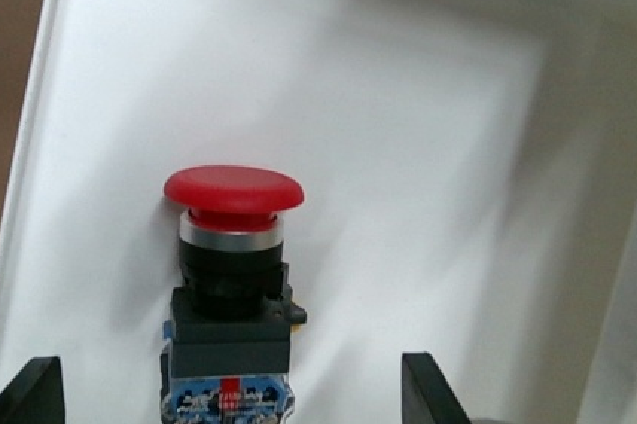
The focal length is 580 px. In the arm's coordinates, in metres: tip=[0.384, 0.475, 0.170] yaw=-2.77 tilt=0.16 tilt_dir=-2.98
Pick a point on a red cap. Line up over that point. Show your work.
Red cap: pixel (238, 198)
Going straight down, the gripper lands at: (231, 365)
Error right in the image ≈ 0.002 m
Error up in the image ≈ 0.051 m
Image right, in the arm's axes = (cos(yaw), sin(yaw)) = (cos(-2.77), sin(-2.77)) = (-0.932, -0.363)
Image up, in the arm's axes = (-sin(yaw), cos(yaw)) = (0.363, -0.932)
Move = error right · image right + error up · image up = 0.002 · (-0.932, -0.363) + 0.051 · (0.363, -0.932) = (0.017, -0.048) m
Target = tip + move = (0.384, 0.475) + (0.017, -0.048) = (0.401, 0.427) m
Distance to move = √(0.017² + (-0.048)²) = 0.051 m
Lined up before the move (within 0.02 m)? 0.051 ≥ 0.02, so no
